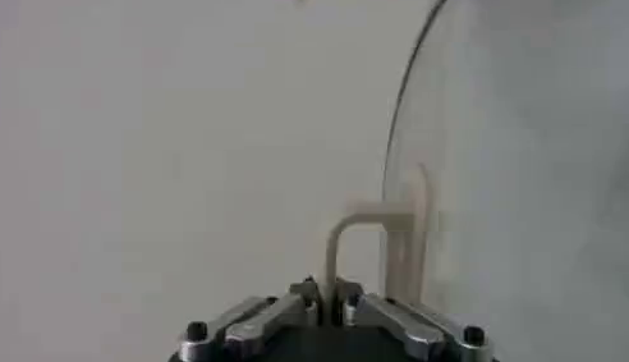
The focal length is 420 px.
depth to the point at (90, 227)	64.8 centimetres
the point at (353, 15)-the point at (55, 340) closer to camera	the point at (353, 15)
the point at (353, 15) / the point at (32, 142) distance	50.5 centimetres
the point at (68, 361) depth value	68.4 centimetres
